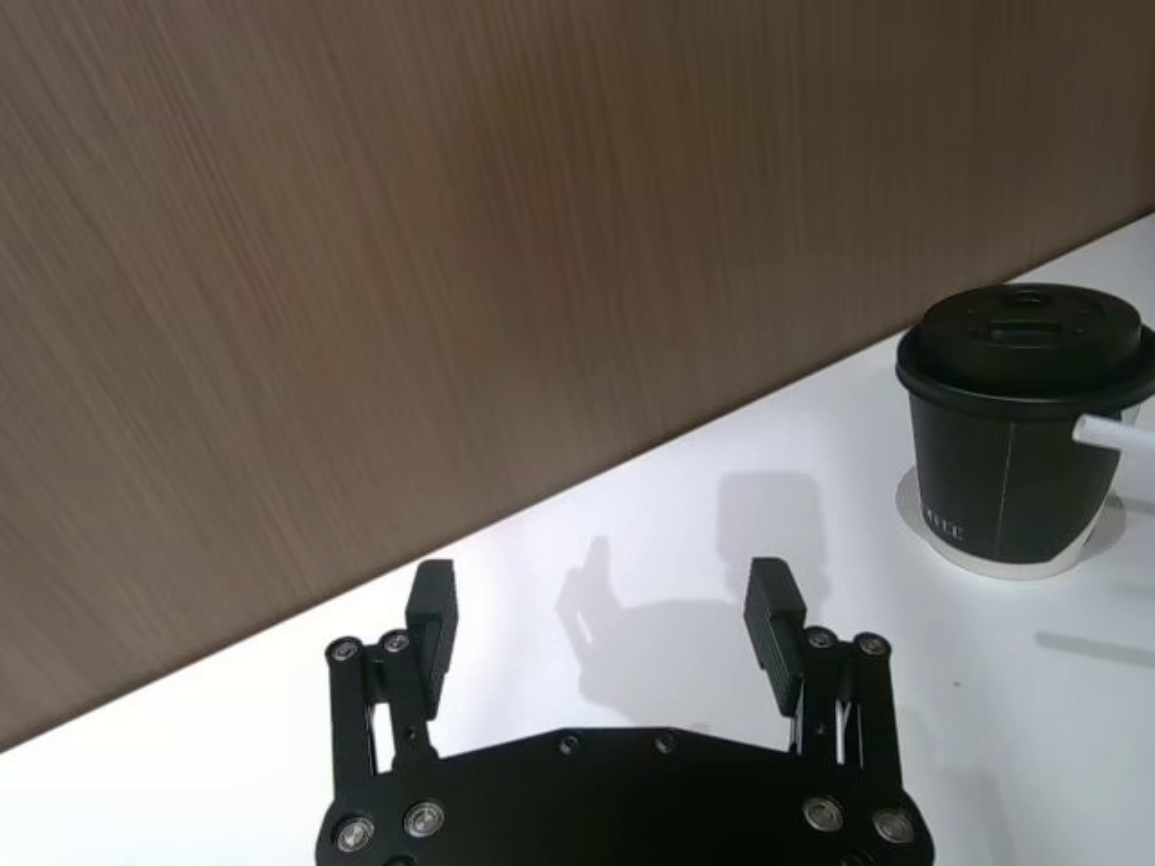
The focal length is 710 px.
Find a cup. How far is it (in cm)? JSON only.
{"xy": [1004, 365], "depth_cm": 25.1}
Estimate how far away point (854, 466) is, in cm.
37.4
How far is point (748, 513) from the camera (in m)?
0.353
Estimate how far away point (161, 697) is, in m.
0.309
